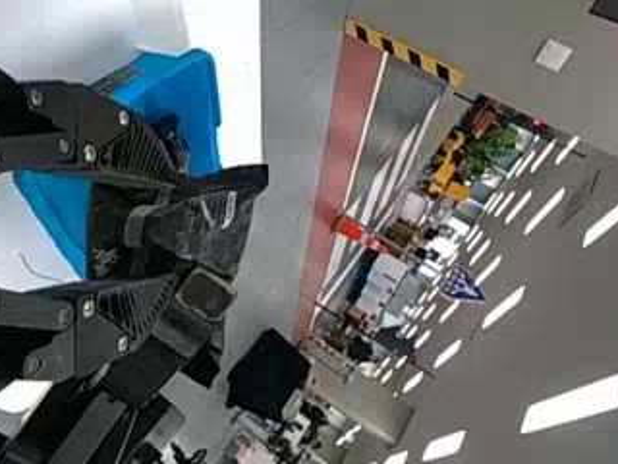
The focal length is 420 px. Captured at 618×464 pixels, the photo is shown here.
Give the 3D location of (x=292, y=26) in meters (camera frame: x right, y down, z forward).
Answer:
(-0.088, -1.102, 2.223)

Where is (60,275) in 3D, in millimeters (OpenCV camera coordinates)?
(-321, 56, 537)

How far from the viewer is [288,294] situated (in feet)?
16.781

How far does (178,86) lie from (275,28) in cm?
183.3

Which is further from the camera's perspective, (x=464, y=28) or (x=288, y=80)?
(x=288, y=80)

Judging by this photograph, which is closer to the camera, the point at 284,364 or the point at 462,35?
the point at 462,35

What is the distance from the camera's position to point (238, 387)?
4.638 meters

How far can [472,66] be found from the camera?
2.340 m

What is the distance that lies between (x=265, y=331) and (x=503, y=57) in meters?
3.805

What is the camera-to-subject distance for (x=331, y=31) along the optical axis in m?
2.621

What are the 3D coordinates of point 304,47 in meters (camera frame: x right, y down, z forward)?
(-0.028, -1.087, 2.447)

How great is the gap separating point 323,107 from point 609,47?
177.5 centimetres

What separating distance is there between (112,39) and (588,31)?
222.0 cm

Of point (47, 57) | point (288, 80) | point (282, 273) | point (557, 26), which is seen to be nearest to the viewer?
point (47, 57)

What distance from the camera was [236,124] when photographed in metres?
0.709

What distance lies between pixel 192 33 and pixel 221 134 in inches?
7.54

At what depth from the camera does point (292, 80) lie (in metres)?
2.537

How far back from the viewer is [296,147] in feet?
10.237

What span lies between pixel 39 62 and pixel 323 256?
5.243 m

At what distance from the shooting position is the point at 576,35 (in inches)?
76.57

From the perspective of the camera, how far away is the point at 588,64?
199.7 cm

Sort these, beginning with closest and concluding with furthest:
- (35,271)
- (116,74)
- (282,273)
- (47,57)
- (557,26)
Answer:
(47,57) → (116,74) → (35,271) → (557,26) → (282,273)

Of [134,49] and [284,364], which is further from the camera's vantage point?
[284,364]
